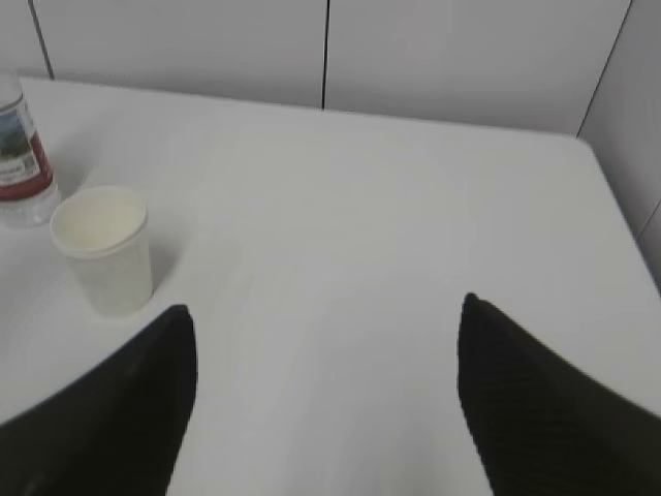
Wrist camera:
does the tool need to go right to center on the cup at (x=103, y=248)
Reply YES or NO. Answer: NO
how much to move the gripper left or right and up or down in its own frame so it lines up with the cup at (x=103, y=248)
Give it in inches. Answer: left by 6.2 in and down by 3.6 in
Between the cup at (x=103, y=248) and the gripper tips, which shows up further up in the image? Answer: the cup at (x=103, y=248)
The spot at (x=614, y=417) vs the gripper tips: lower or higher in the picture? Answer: lower
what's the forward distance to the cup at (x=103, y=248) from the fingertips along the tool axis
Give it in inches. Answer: around 9.1 in
